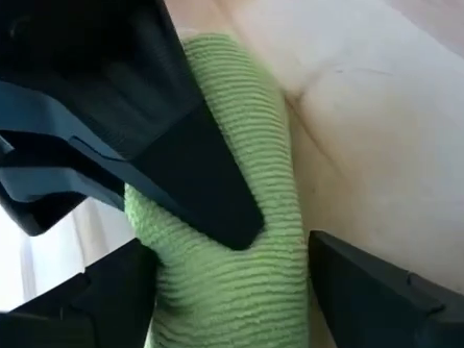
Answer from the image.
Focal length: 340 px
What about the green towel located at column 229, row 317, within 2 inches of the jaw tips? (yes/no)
Yes
